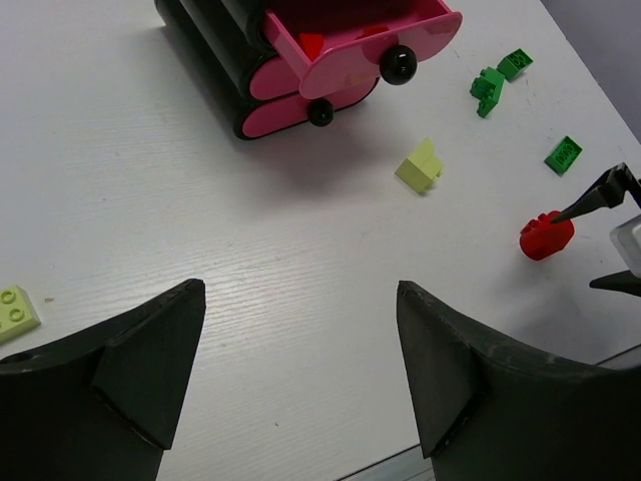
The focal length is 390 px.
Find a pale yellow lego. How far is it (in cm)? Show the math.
Pixel: (422, 167)
Endpoints: (406, 184), (435, 155)
Span in pixels = sqrt((435 - 406)**2 + (184 - 155)**2) = 41 px
True span ~ 4.5 cm
Distance = focal length * true span / span in pixels = 390 * 4.5 / 41 = 42.8 cm
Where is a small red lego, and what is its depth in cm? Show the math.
Pixel: (542, 239)
Endpoints: (521, 247), (571, 222)
Span in pixels = sqrt((571 - 521)**2 + (247 - 222)**2) = 56 px
True span ~ 6.6 cm
Distance = focal length * true span / span in pixels = 390 * 6.6 / 56 = 46.0 cm
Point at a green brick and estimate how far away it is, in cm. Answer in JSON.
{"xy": [559, 160], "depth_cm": 55.0}
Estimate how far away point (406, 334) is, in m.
0.132
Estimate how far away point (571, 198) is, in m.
0.542
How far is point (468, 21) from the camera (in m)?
0.647
